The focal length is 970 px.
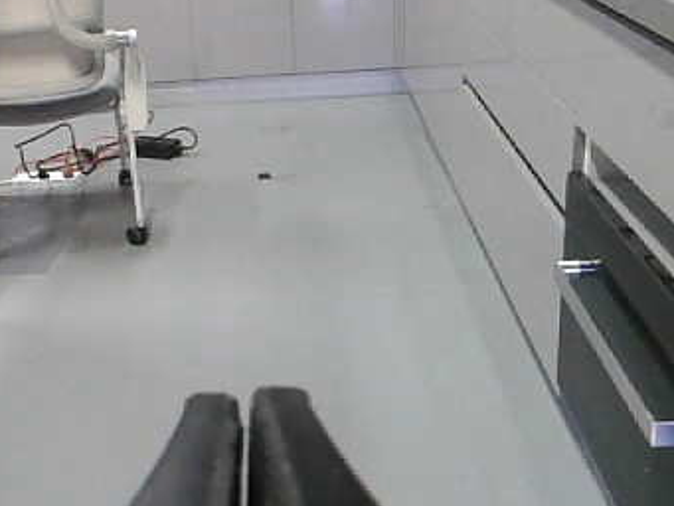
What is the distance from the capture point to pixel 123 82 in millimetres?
2549

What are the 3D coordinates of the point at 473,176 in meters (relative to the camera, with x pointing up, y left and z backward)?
(0.188, -0.333, -2.450)

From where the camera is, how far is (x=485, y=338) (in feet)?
6.83

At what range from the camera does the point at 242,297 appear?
7.547 ft

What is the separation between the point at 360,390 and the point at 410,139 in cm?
162.9

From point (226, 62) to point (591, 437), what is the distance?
2.67 meters

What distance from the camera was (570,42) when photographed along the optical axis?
1.44 metres

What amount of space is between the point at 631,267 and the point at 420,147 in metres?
2.08

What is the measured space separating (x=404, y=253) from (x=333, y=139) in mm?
1022

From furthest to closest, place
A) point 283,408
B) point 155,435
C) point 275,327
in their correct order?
point 275,327 > point 155,435 > point 283,408

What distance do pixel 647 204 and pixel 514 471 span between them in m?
0.64

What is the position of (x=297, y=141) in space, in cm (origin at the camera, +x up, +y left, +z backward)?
(39.2, 13.9, -342.5)

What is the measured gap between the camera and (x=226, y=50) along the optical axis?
12.623 feet

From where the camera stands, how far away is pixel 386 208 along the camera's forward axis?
2.79 meters

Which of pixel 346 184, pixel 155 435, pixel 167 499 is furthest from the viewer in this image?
pixel 346 184

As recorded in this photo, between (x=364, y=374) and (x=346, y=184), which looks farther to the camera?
(x=346, y=184)

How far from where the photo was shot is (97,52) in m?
2.46

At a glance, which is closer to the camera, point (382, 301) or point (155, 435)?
point (155, 435)

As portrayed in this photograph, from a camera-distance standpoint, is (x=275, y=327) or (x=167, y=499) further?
(x=275, y=327)

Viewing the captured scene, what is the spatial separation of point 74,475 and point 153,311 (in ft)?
2.05

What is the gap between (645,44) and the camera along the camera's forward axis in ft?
3.72

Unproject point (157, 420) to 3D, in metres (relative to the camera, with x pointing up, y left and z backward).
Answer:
(-0.315, 0.338, -1.824)

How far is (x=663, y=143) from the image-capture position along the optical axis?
1.10 metres
